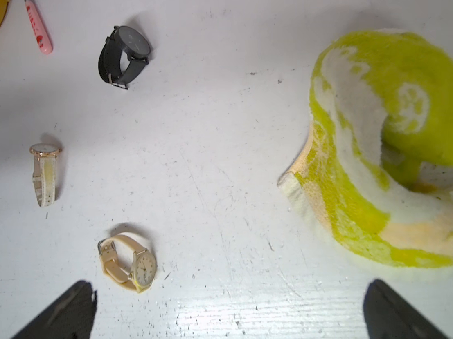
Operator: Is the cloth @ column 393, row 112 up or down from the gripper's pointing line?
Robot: For pointing at the cloth @ column 393, row 112, the required vertical shift in the gripper's frame is up.
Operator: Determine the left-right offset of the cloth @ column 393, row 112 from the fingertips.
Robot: 8.2 centimeters to the right.
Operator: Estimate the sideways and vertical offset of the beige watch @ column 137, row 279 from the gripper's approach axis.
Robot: The gripper should go 9.6 centimeters to the left and 16.1 centimeters down.
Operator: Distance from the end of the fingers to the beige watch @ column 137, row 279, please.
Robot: 22.8 centimeters away.
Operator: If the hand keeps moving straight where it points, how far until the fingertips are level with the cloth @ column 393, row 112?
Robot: That'd be 6.8 centimeters.
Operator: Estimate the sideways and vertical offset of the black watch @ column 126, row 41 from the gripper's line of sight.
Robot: 11.2 centimeters to the left and 4.3 centimeters up.
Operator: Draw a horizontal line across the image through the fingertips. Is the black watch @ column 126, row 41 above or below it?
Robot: In the image, the black watch @ column 126, row 41 is above the fingertips.
